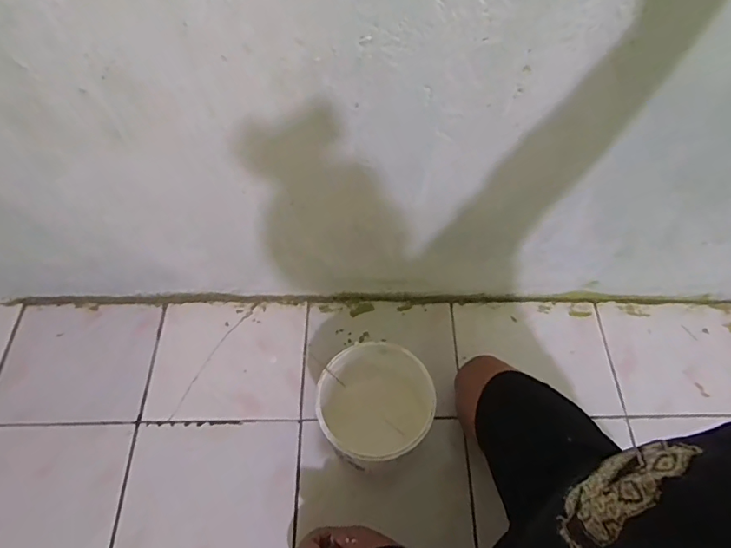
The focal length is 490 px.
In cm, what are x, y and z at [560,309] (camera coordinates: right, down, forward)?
(40.8, 7.4, 103.4)

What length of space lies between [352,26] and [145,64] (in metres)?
0.242

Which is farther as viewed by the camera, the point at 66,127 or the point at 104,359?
the point at 104,359

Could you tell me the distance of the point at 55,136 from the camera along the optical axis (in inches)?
26.31

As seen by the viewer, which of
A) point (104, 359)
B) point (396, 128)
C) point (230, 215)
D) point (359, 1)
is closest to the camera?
point (359, 1)

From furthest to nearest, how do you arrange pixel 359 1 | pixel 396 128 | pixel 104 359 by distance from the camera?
pixel 104 359, pixel 396 128, pixel 359 1

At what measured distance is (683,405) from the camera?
3.081 feet

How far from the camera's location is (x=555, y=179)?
0.725 metres

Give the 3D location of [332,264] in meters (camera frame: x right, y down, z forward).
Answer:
(-0.063, -0.017, 0.931)

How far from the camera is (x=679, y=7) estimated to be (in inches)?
19.15

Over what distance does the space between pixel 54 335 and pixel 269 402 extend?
481 mm

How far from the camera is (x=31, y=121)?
2.116 feet

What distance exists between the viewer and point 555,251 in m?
0.888

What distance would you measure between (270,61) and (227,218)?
341mm

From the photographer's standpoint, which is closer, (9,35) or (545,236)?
(9,35)

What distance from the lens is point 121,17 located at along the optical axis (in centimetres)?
51.0

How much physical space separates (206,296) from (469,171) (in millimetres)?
621

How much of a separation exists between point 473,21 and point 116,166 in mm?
537

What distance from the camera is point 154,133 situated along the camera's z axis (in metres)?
0.667

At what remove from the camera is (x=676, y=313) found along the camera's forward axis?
3.367 feet

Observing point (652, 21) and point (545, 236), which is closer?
point (652, 21)

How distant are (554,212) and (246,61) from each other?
1.695 ft

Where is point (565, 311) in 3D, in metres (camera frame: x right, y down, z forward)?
(0.418, 0.079, 1.031)
